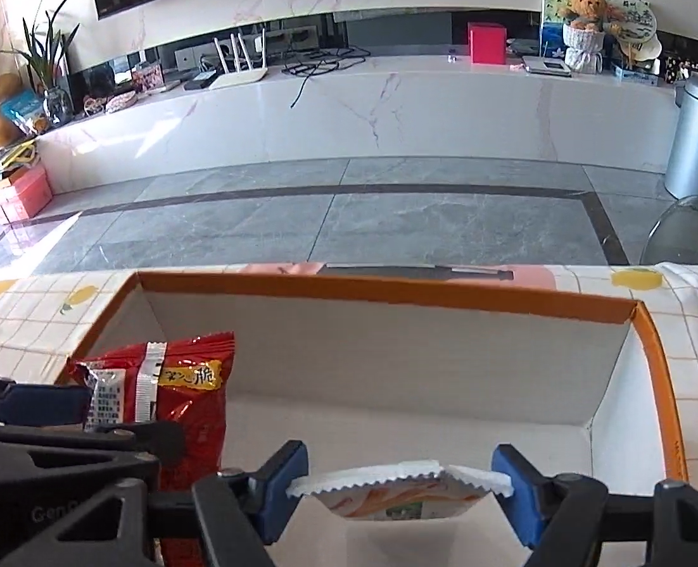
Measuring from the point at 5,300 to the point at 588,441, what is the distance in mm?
646

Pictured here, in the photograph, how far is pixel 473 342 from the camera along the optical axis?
23.9cm

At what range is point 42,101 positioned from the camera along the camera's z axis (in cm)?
164.4

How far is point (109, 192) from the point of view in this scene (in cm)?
170.5

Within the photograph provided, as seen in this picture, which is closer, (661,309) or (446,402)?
(446,402)

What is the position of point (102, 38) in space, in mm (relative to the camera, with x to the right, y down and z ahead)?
(-1041, -1037, 1588)

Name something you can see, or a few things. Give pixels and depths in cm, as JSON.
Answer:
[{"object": "open orange box", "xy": [662, 376], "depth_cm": 17.1}, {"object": "red snack bag", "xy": [187, 395], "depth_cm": 18.1}, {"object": "white snack packet", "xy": [402, 493], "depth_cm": 11.8}]

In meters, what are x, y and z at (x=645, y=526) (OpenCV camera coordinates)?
(0.054, 0.043, 0.066)

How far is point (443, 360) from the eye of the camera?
0.826ft

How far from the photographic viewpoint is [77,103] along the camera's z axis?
1.760 meters

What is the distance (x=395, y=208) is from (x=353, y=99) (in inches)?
16.78

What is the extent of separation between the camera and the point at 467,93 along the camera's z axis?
1363mm

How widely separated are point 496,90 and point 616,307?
132.8cm

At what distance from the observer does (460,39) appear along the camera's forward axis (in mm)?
1522

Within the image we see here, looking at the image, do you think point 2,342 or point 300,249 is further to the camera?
point 300,249

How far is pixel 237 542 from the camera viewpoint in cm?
6.6

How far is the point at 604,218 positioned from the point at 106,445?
131.0 centimetres
